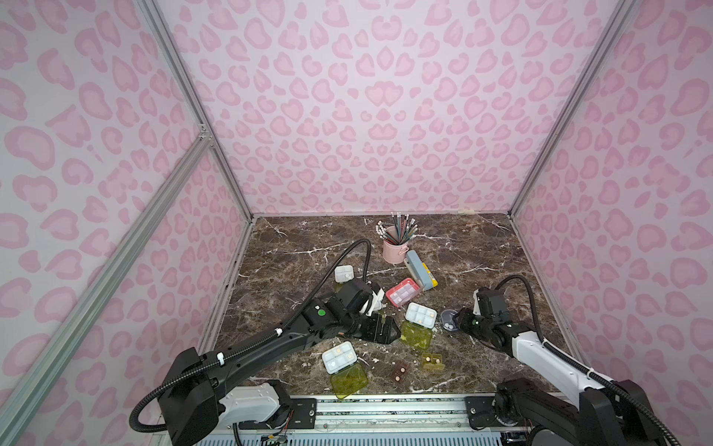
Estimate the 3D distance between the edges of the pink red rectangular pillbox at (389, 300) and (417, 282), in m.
0.121
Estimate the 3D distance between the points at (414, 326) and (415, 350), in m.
0.074
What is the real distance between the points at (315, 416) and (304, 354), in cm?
17.4
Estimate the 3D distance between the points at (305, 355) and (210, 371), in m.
0.462
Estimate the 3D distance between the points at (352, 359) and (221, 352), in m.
0.465
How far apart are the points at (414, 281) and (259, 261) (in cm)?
60.1
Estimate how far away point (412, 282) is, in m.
0.996
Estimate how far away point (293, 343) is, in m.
0.502
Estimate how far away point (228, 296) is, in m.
1.006
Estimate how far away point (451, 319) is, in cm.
90.3
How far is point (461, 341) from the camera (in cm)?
87.8
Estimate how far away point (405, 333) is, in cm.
89.9
